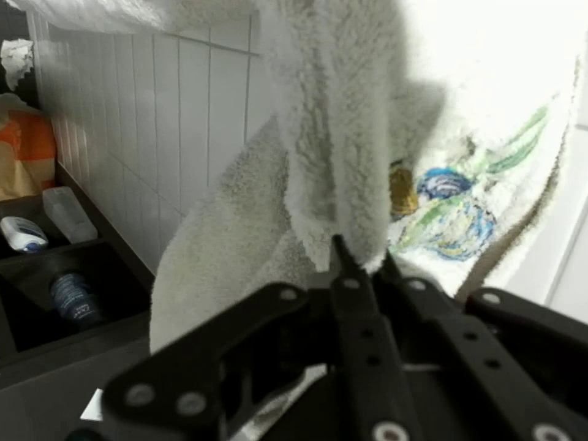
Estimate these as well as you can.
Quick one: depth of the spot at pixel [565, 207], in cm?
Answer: 22.5 cm
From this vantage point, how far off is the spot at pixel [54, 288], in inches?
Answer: 30.4 in
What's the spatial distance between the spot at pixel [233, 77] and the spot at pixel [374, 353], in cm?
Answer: 39.0 cm
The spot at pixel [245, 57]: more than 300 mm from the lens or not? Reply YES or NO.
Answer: YES
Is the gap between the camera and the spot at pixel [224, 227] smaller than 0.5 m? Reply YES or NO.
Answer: YES
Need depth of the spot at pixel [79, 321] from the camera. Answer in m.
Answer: 0.696 m
